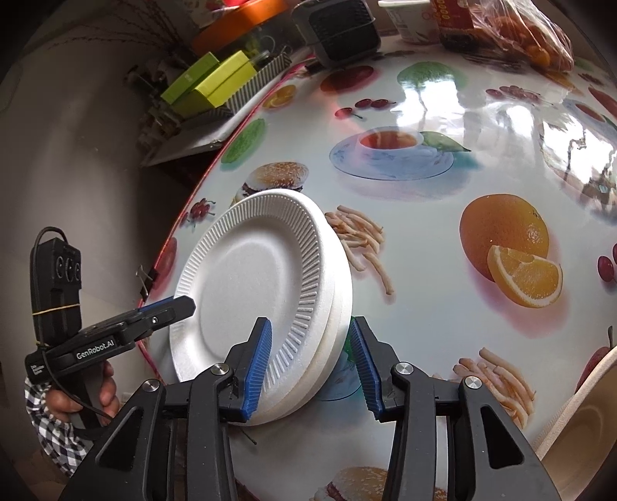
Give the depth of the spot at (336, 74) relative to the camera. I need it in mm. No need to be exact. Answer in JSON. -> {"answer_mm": 279}
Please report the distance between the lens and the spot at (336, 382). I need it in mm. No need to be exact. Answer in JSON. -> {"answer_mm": 126}
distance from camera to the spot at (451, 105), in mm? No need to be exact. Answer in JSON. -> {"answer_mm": 159}
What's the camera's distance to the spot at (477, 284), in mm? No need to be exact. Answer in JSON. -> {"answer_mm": 107}
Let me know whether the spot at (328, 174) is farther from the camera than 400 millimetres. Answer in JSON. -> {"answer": false}
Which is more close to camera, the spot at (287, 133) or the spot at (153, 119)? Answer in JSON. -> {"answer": "spot at (287, 133)"}
